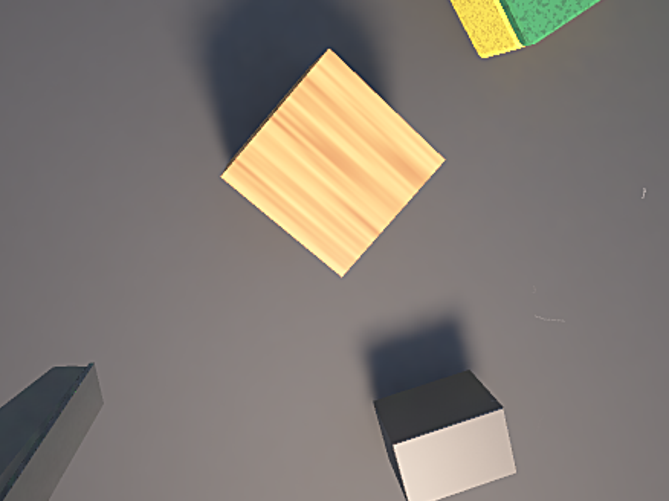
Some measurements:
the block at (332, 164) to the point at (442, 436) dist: 119 mm.
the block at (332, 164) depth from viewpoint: 158 mm.
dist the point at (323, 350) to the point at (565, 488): 148 mm.
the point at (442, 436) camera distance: 207 mm.
